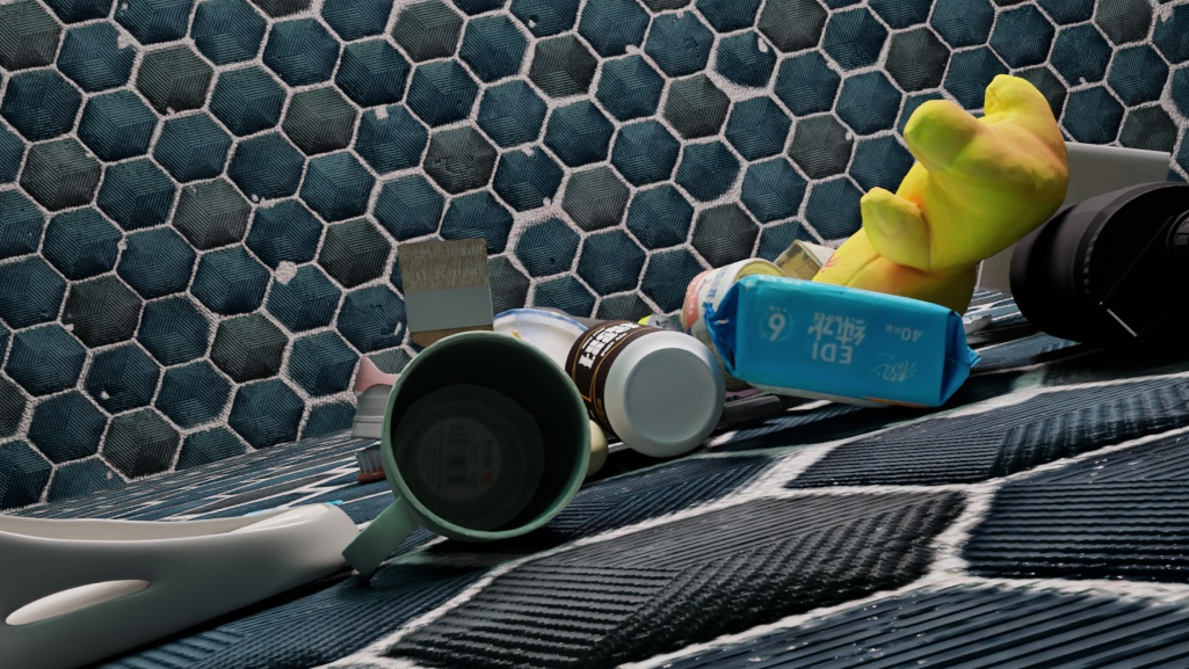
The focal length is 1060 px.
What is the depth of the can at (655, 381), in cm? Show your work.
Endpoints: (566, 371), (722, 371)
Real size ≈ 9.5 cm
Apparent size = 722 - 566 = 156 px
Depth = focal length × real size / apparent size = 1060 × 9.5 / 156 = 64.6 cm
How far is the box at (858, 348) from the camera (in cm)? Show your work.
Endpoints: (719, 355), (977, 356)
Real size ≈ 19.8 cm
Apparent size = √((977 - 719)² + (356 - 355)²) = 258 px
Depth = focal length × real size / apparent size = 1060 × 19.8 / 258 = 81.3 cm
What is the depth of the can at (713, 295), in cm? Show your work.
Endpoints: (766, 259), (727, 389)
Real size ≈ 9.1 cm
Apparent size = √((766 - 727)² + (389 - 259)²) = 136 px
Depth = focal length × real size / apparent size = 1060 × 9.1 / 136 = 70.9 cm
